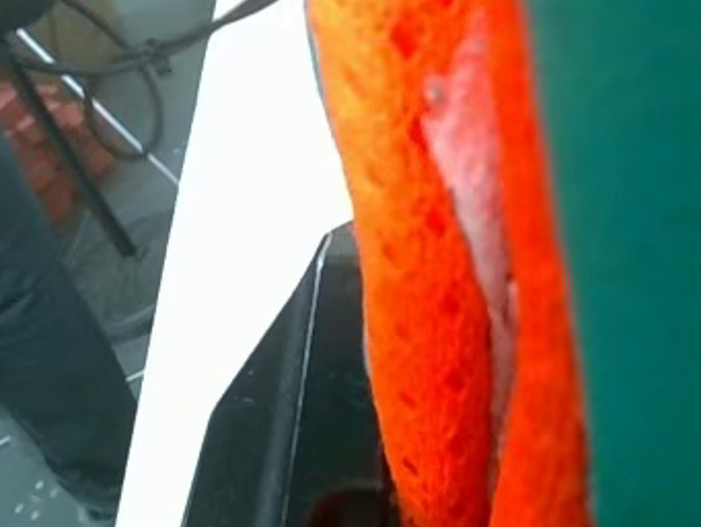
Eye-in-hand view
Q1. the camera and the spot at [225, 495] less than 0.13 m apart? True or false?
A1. True.

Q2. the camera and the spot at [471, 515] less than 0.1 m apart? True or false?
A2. True.

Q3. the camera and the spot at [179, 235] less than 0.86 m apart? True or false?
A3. True.

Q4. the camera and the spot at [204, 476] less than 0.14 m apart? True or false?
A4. True.

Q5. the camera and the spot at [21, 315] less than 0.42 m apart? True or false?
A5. False.

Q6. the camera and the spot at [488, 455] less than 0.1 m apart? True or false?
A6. True.

